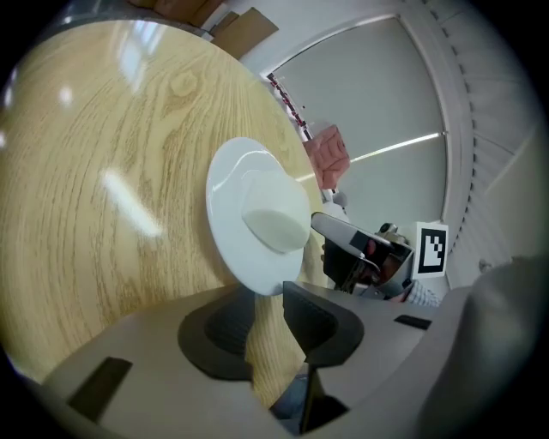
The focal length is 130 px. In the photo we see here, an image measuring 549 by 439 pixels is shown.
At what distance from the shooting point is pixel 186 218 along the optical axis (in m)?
0.072

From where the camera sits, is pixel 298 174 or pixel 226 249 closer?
pixel 226 249

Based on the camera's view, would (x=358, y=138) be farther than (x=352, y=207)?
No

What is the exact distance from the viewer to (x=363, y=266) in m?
0.151

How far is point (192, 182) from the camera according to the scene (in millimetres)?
80

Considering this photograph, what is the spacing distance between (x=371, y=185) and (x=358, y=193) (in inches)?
9.45

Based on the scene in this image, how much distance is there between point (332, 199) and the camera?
2112 millimetres

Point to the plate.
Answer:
(232, 196)

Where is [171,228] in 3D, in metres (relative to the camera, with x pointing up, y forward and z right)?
(-0.006, 0.063, -0.058)

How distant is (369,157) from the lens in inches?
60.93

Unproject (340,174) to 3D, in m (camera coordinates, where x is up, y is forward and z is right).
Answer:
(0.607, 1.607, 0.943)

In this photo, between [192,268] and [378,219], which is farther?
[378,219]

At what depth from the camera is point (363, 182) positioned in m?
1.821

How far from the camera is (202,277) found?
7.1 centimetres

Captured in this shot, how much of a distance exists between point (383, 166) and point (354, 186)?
1.850 ft

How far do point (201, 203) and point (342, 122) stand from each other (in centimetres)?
208.9

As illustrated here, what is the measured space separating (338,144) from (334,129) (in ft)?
0.711

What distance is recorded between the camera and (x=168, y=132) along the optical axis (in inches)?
2.67
